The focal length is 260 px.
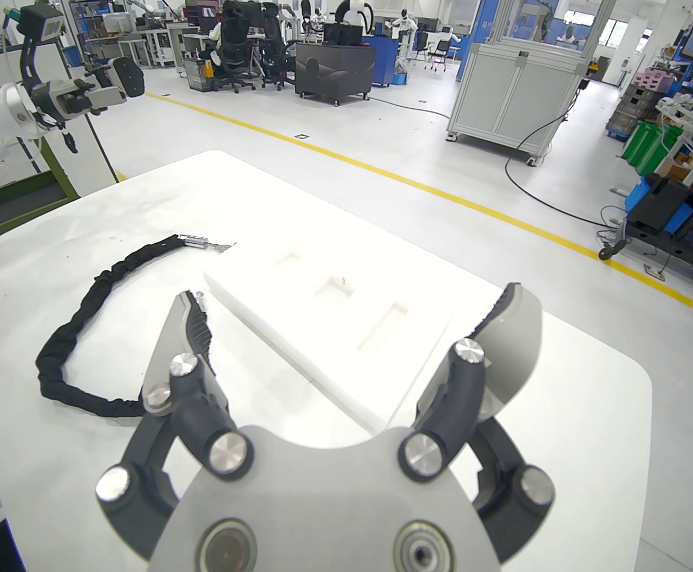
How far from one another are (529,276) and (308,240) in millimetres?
1411

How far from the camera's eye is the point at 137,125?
2.67 metres

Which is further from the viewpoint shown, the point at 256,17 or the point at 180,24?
the point at 180,24

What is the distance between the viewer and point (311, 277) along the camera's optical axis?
0.36 metres

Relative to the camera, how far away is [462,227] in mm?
1598

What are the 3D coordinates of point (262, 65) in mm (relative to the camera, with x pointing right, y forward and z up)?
(-1043, 3675, 3117)

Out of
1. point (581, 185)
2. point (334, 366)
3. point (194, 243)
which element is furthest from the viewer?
point (581, 185)

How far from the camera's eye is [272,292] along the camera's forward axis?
34.0cm

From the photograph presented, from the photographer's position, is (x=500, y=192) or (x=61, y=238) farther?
(x=500, y=192)

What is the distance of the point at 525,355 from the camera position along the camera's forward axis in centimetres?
8.1

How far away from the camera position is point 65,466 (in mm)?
231

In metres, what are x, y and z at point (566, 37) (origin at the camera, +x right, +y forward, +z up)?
(2.116, 2.009, 2.167)

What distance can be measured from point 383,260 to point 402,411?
211 mm

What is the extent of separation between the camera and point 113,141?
2365mm

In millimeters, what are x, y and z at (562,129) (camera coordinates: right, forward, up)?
(3177, 3285, 2039)

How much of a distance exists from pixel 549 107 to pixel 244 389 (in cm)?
305.4

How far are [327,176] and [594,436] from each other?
2.00m

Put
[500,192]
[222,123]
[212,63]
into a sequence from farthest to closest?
[212,63] → [222,123] → [500,192]

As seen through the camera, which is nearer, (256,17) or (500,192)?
(500,192)

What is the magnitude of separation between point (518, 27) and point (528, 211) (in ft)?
6.24

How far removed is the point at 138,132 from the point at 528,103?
371.6cm

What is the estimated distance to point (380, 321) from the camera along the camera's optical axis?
1.050ft

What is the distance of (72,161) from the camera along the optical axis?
154.7 cm
